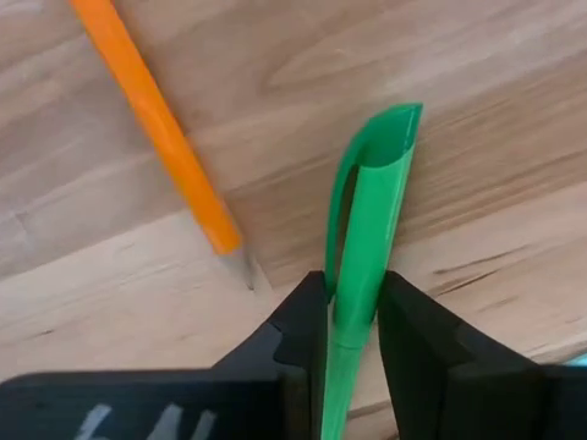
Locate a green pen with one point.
x=366, y=208

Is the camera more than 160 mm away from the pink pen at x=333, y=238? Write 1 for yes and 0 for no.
Can't see any pink pen

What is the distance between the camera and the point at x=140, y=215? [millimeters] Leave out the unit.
109

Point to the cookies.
Can't see any cookies

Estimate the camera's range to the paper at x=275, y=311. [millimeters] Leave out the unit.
Not in the image

